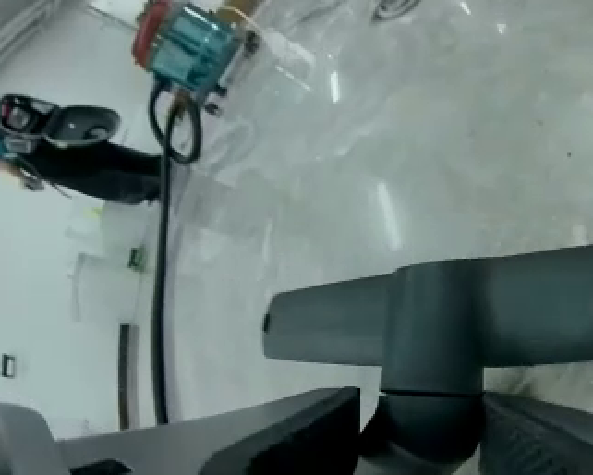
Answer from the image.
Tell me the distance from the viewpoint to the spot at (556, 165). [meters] 0.106
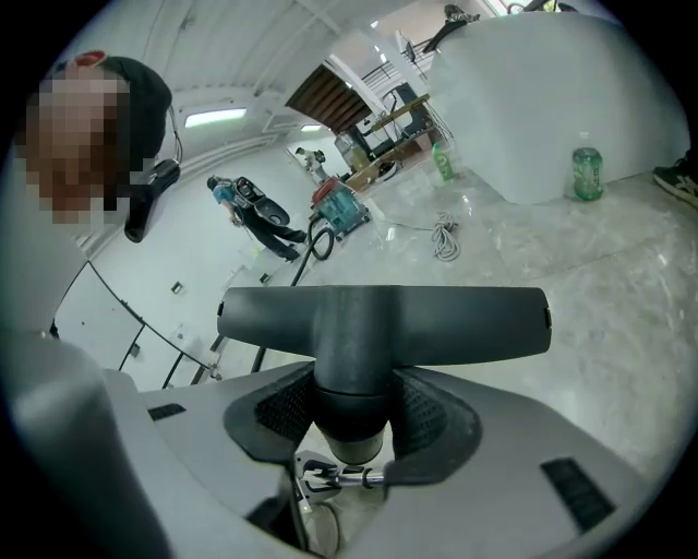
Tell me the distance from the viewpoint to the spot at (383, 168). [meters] 2.233
